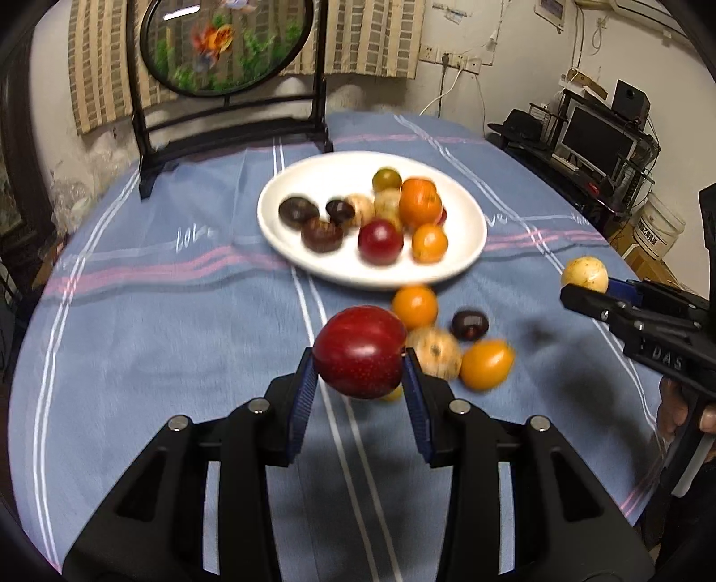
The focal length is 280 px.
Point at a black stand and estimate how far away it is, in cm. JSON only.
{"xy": [152, 160], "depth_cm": 36.5}
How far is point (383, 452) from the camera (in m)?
0.16
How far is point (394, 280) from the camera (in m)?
0.21
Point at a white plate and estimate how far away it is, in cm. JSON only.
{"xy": [326, 176], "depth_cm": 35.4}
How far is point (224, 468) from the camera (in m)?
0.05
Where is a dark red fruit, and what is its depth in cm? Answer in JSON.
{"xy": [359, 346], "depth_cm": 9.9}
